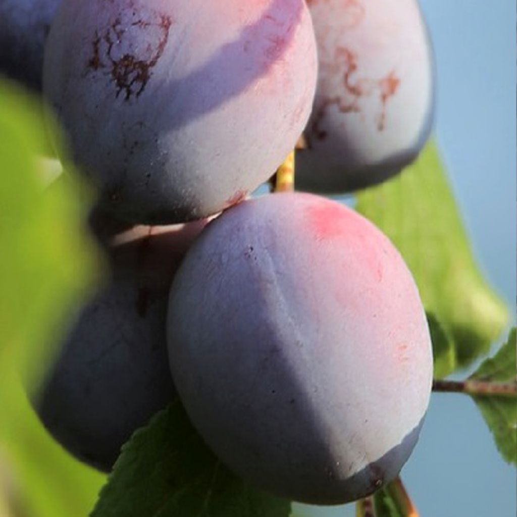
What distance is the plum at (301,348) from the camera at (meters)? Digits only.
0.226
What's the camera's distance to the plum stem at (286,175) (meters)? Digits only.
0.254
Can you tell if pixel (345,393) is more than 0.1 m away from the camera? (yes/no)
yes
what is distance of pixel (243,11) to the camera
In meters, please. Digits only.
0.235
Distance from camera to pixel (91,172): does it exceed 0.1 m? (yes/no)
yes
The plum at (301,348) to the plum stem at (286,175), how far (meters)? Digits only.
0.037
